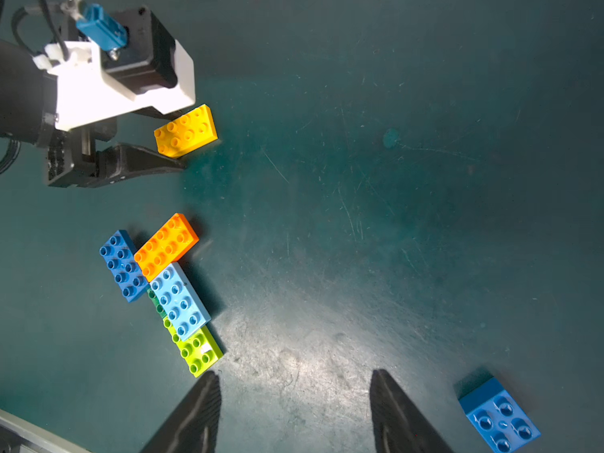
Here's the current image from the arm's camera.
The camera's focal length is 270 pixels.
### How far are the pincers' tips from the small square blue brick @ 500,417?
Close to 0.192 metres.

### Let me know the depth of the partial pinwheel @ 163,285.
Maybe 0.270 metres.

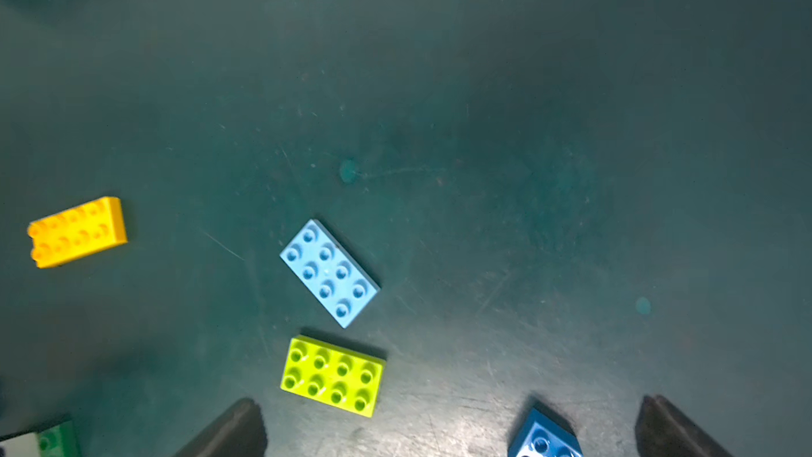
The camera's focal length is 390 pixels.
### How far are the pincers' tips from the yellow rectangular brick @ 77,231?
Close to 0.335 metres.

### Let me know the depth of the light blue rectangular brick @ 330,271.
Maybe 0.264 metres.

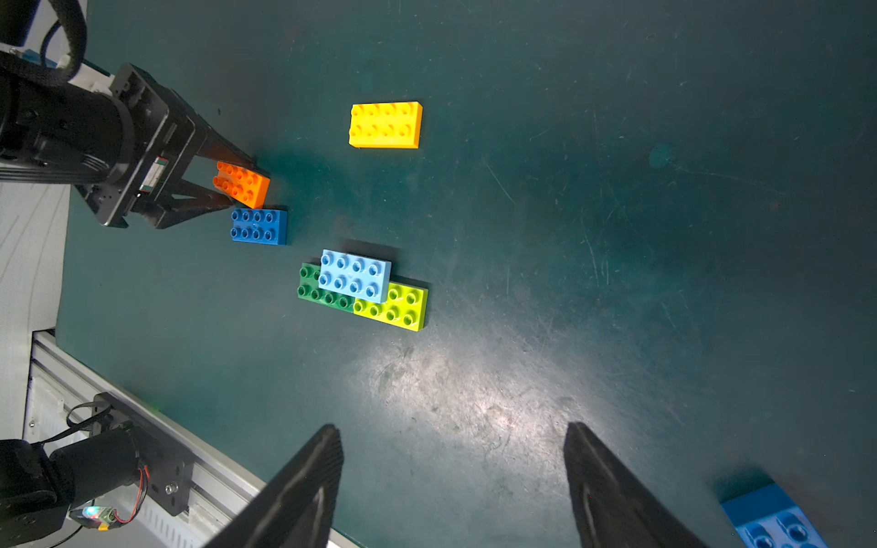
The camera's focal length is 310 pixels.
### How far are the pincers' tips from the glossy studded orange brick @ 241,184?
Close to 0.321 metres.

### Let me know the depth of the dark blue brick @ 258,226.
Maybe 0.315 metres.

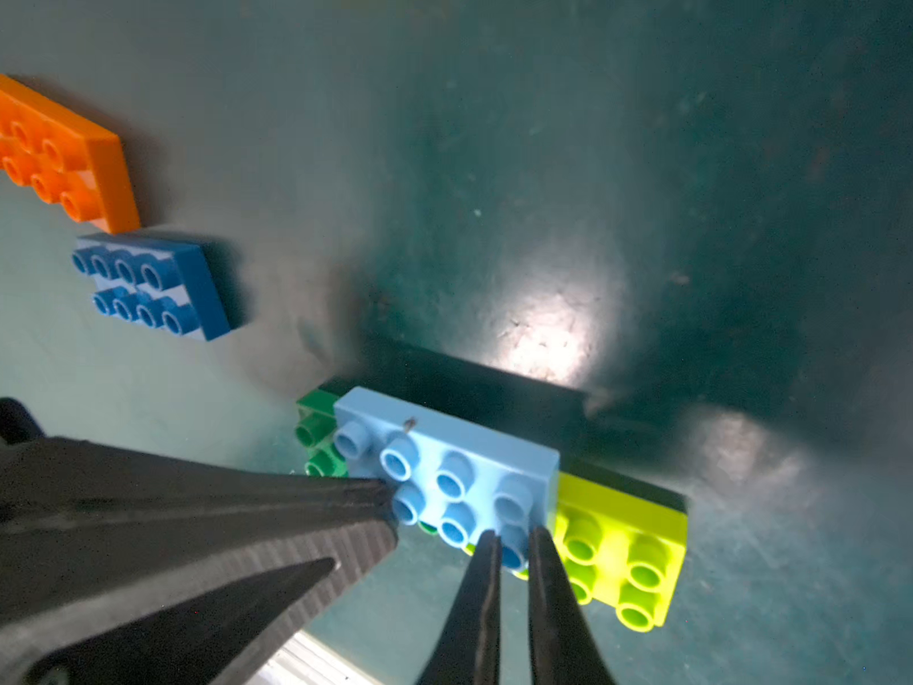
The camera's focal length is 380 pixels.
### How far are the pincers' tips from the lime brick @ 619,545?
Close to 0.030 metres.

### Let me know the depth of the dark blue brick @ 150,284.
Maybe 0.132 metres.

